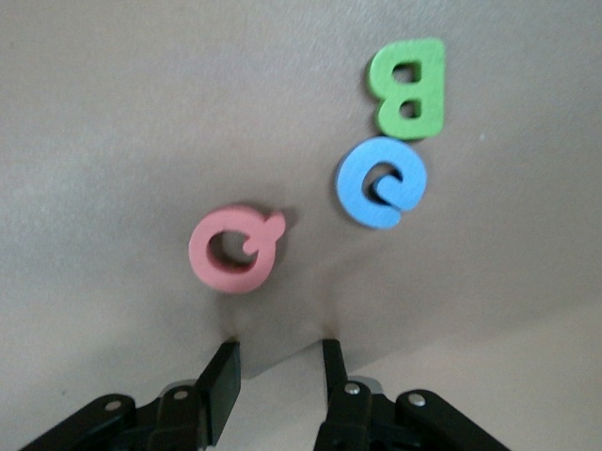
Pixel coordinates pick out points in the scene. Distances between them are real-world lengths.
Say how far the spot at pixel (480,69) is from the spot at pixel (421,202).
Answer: 5.0 cm
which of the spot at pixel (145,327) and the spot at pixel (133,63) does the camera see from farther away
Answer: the spot at pixel (145,327)
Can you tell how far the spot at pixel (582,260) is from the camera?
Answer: 14.9 cm
